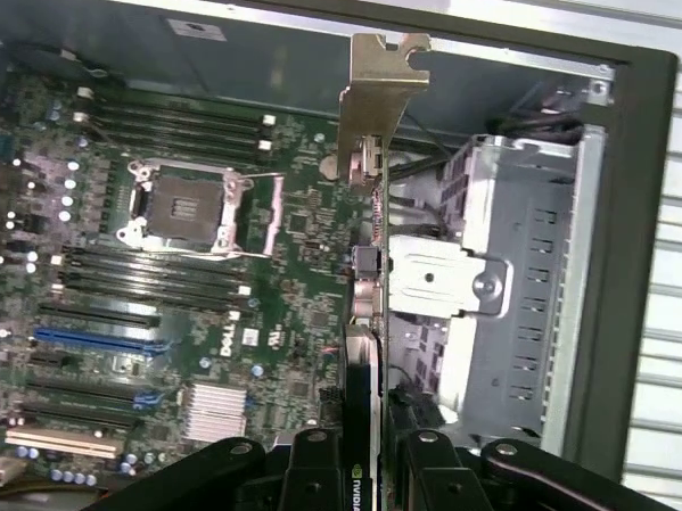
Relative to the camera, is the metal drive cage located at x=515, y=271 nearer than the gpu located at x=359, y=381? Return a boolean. false
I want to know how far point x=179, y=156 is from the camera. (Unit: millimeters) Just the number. 366
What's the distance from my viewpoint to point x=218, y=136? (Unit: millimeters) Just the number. 366
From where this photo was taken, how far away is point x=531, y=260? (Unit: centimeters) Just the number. 28.4
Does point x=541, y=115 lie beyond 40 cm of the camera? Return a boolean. false
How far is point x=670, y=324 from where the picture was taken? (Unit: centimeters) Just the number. 34.9
